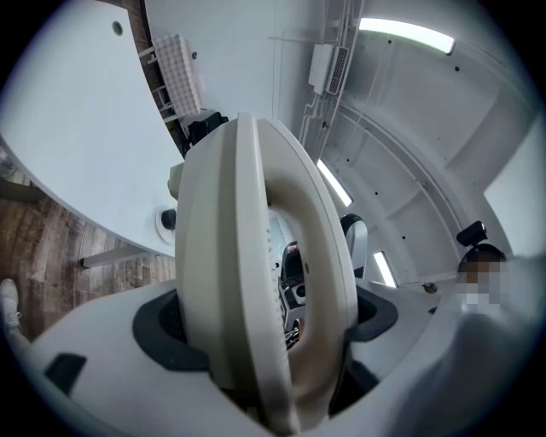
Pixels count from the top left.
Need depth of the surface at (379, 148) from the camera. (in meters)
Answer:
Roughly 1.78 m.
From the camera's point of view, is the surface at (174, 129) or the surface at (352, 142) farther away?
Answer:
That's the surface at (352, 142).
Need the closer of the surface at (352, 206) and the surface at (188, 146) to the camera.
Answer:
The surface at (188, 146) is in front.
